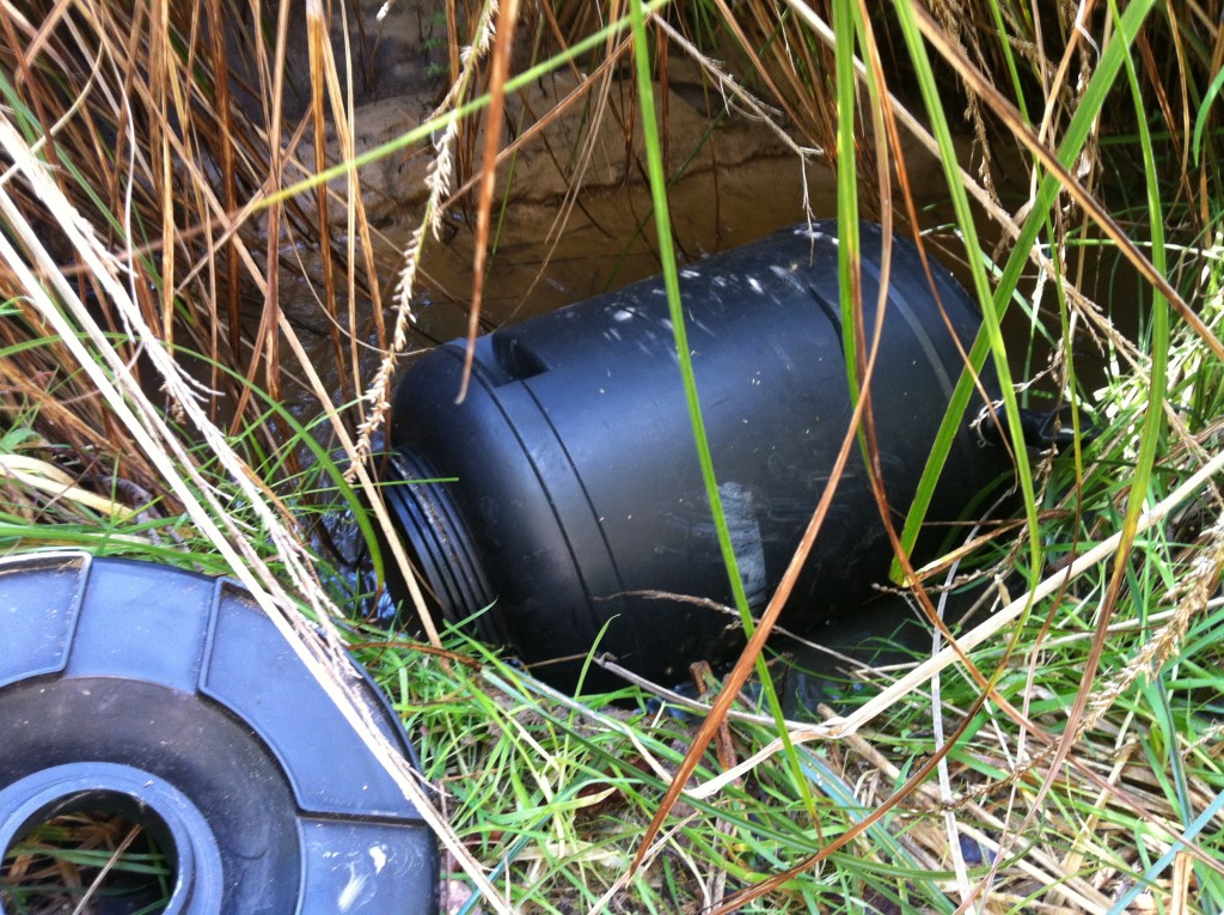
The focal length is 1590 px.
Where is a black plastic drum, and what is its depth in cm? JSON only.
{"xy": [629, 473], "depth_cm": 103.1}
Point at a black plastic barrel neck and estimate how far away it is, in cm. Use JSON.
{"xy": [439, 542], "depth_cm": 106.1}
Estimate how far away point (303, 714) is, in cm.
91.6
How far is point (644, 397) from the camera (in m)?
1.04
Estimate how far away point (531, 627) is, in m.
1.05
